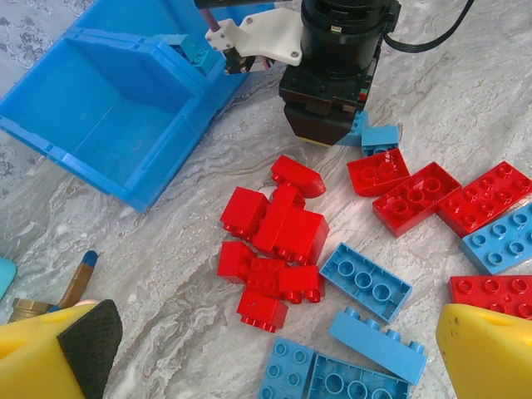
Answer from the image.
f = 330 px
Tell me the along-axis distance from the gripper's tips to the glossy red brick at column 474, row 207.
Estimated 158 millimeters.
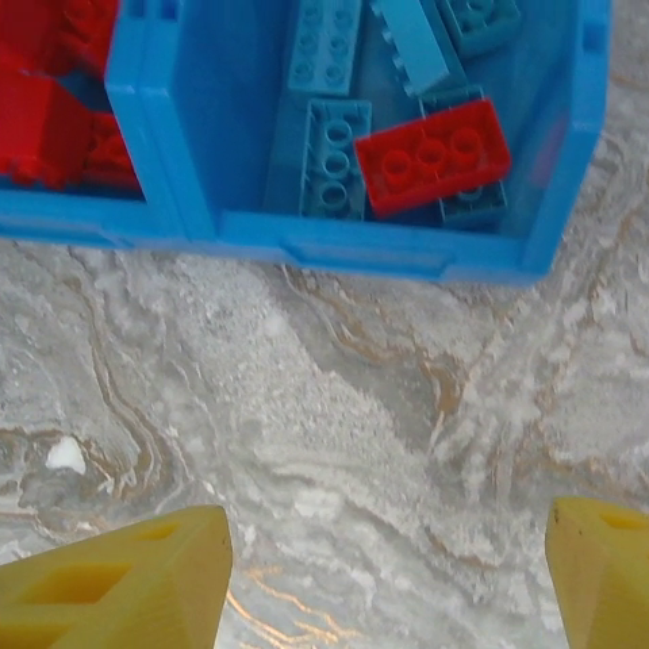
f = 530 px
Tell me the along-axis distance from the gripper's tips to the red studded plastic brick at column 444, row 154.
Estimated 175 millimeters.
